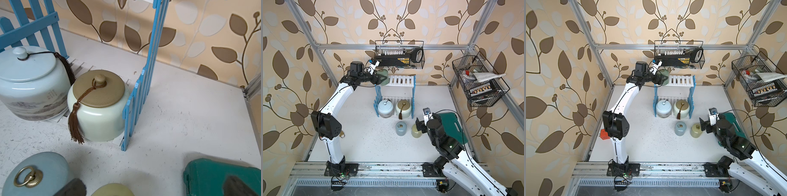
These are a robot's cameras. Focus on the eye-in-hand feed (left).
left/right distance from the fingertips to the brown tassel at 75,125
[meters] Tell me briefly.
Best guess: 0.148 metres to the left.
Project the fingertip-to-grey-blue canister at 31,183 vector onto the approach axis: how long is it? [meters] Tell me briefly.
Close to 0.067 metres.
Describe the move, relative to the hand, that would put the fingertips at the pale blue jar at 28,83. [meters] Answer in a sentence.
It needs 0.224 metres to the left, 0.005 metres up and 0.181 metres forward.
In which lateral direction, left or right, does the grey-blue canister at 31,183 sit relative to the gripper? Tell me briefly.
Easy: left.
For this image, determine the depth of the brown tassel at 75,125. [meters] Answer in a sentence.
The brown tassel at 75,125 sits about 0.273 metres away.
